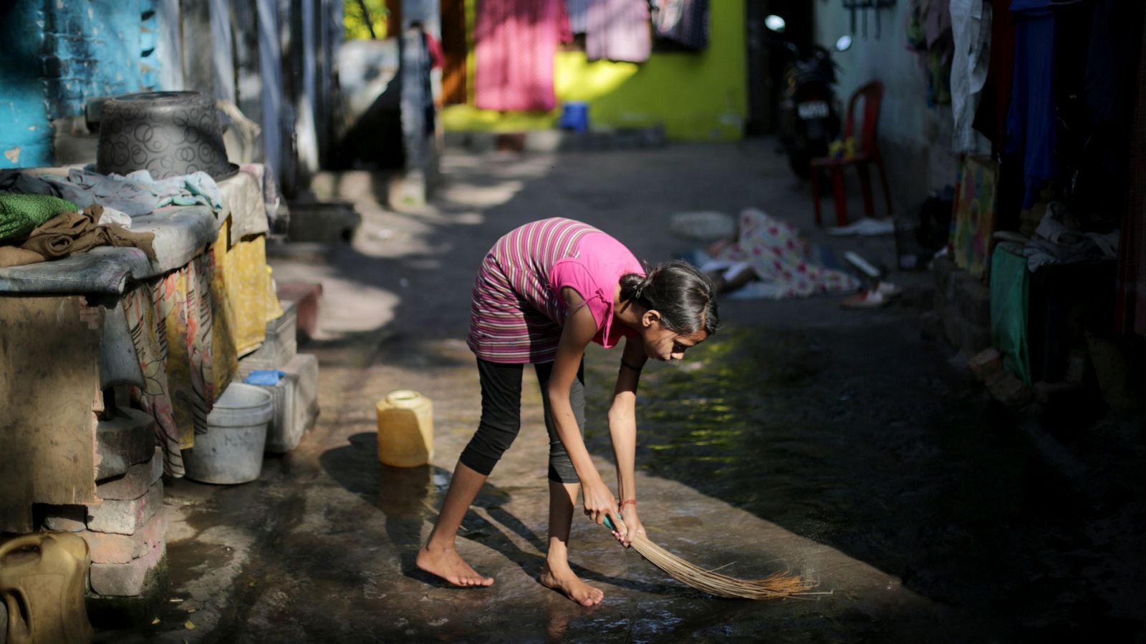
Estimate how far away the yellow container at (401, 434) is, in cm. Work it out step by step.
Edges: (405, 390), (405, 468)
Real span ≈ 32.5 cm
Apparent span = 468 - 390 = 78 px
Focal length ≈ 1130 px
Depth = focal length * real span / apparent span = 1130 * 32.5 / 78 = 470.8 cm
